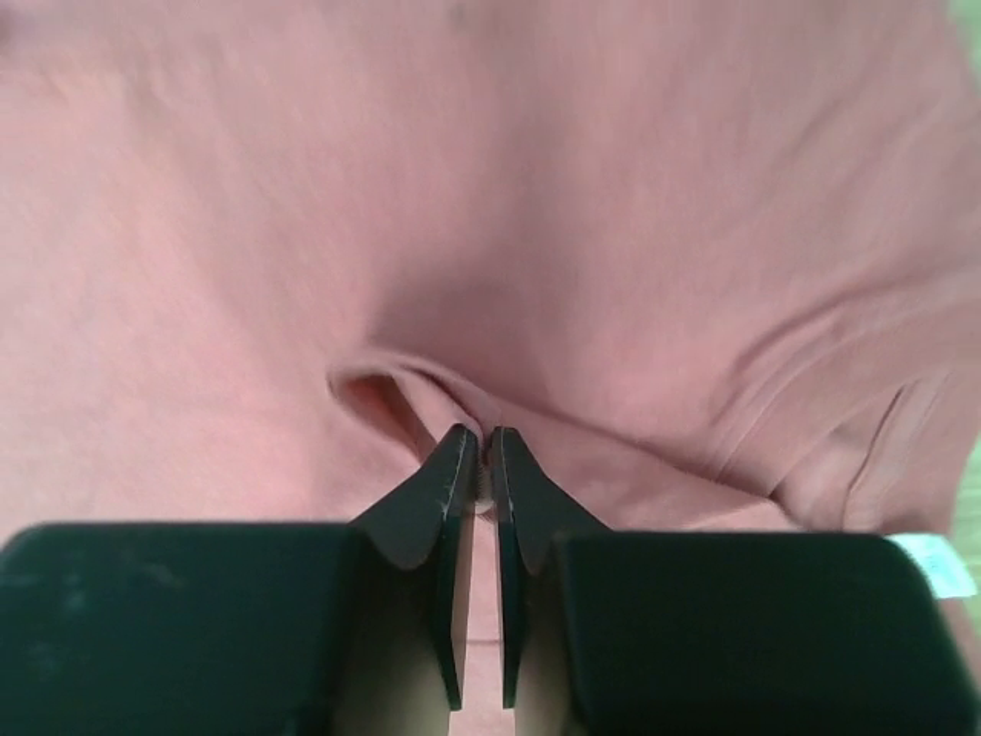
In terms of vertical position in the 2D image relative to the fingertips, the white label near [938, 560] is further down.
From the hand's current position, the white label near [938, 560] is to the right.
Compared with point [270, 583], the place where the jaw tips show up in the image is higher.
